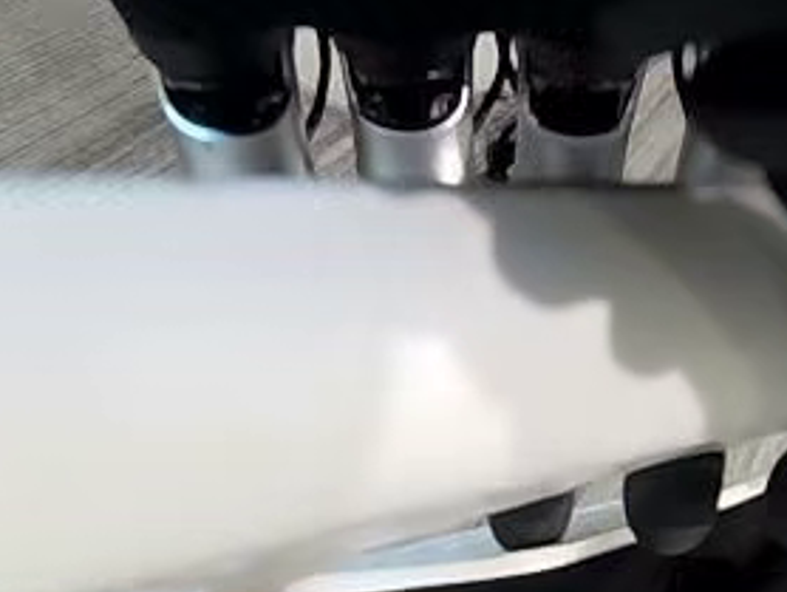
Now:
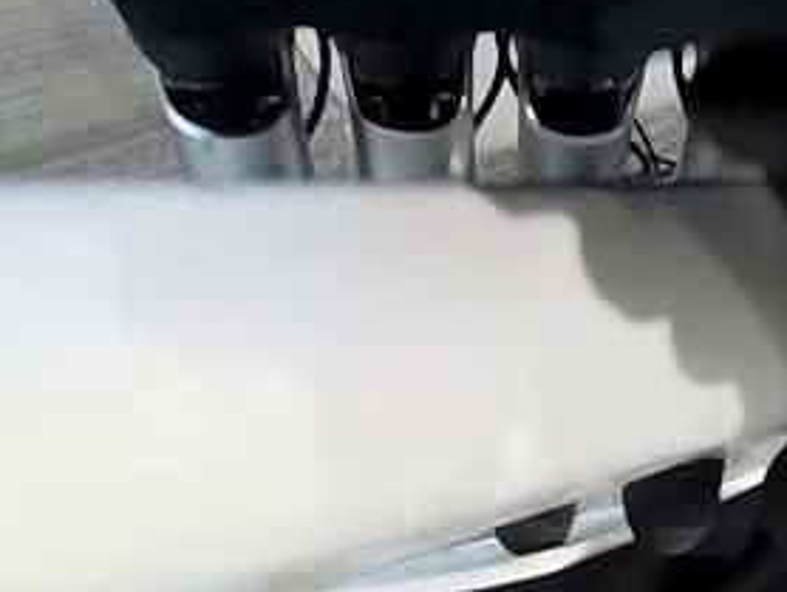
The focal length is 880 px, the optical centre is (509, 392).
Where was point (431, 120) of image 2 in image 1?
on the gripper
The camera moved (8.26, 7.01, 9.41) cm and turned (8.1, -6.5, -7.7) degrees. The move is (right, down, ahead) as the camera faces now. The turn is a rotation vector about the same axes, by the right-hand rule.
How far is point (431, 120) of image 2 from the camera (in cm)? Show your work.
Same point in image 1: it moves with the camera, so can't triangulate
Depth by eye ≈ 12.1 cm
